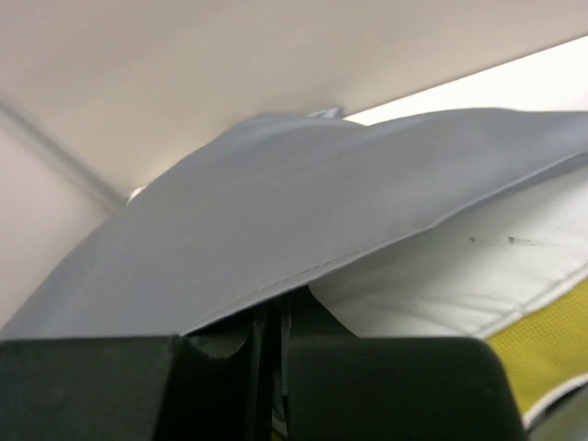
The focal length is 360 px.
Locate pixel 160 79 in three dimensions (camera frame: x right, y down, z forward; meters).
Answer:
(-0.205, -0.218, 0.546)

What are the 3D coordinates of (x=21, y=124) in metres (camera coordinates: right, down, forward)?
(-0.513, -0.184, 0.671)

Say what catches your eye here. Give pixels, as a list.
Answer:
- pillow (459, 275)

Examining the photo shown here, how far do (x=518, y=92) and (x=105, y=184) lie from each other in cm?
76.5

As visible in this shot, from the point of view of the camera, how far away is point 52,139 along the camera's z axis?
0.69m

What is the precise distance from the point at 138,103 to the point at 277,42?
26.2 centimetres

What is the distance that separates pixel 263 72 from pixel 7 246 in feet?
1.77

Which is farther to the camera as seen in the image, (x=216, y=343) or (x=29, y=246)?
(x=29, y=246)

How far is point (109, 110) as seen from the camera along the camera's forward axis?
60.9cm

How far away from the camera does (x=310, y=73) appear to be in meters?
0.51

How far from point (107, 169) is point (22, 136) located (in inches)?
6.20

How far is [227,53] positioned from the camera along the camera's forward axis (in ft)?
1.64

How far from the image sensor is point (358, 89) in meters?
0.52

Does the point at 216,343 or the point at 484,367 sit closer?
the point at 484,367

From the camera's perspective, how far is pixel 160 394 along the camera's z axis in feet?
0.10

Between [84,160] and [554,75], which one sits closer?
[554,75]

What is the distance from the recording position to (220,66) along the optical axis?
0.52 m

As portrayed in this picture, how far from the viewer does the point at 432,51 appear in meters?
0.46
